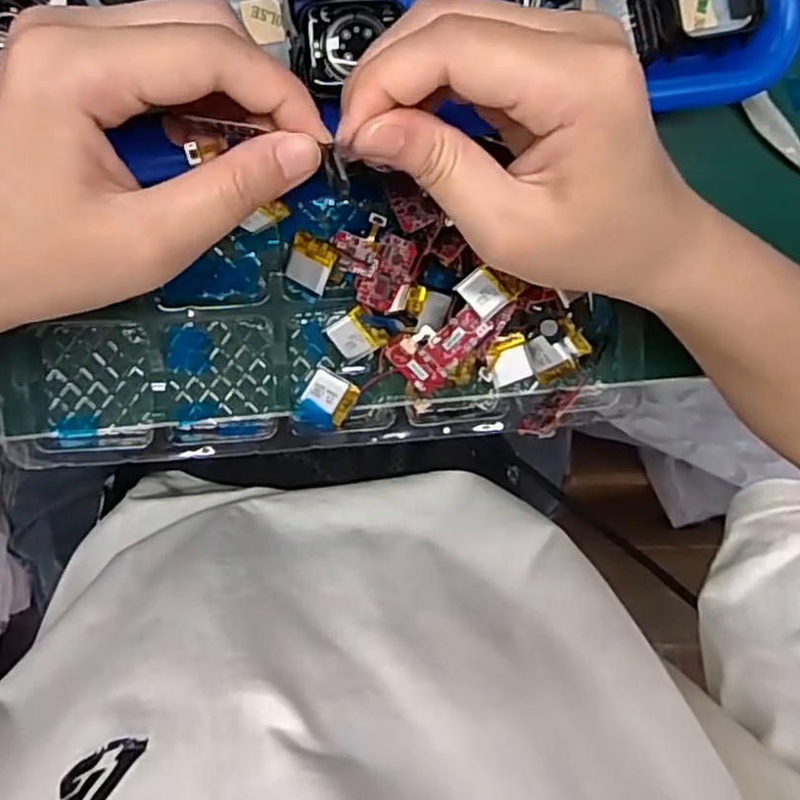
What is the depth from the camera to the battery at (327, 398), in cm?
28.0
